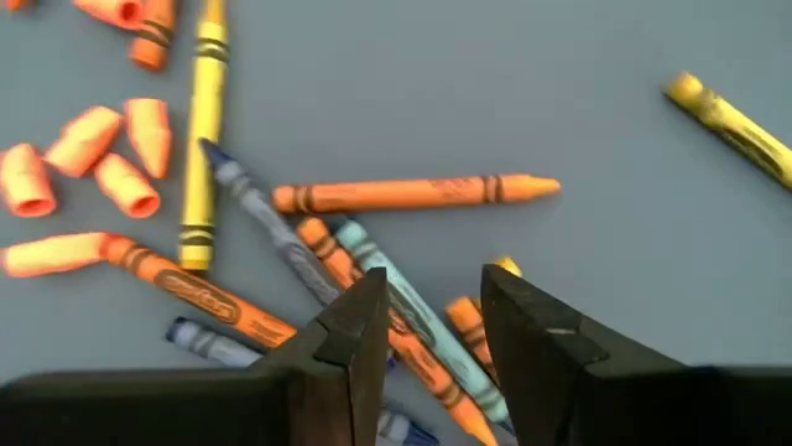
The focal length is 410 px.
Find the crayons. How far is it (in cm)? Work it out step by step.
Position in the image: (415, 192)
Edge pixels: (274, 201), (561, 187)
Span in pixels = √((561 - 274)² + (201 - 187)²) = 287 px
Real span ≈ 9.4 cm
Distance = focal length × real span / span in pixels = 410 × 9.4 / 287 = 13.4 cm
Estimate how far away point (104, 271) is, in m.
0.129
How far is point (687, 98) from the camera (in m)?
0.137
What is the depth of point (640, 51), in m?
0.142
